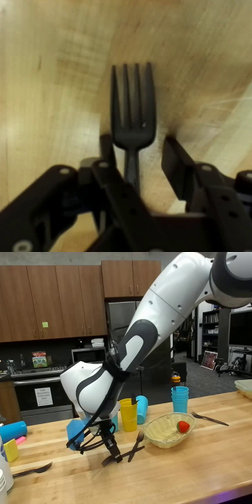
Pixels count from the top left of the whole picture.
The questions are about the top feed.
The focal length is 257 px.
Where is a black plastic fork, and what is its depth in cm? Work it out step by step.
Location: (134, 135)
Edge pixels: (111, 128), (156, 128)
Span in the image = 156 - 111 = 45 px
True span ≈ 2.5 cm
Distance = focal length * true span / span in the image = 257 * 2.5 / 45 = 14.3 cm
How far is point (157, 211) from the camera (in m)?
0.213
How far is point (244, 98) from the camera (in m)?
0.144
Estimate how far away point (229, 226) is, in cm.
8.0
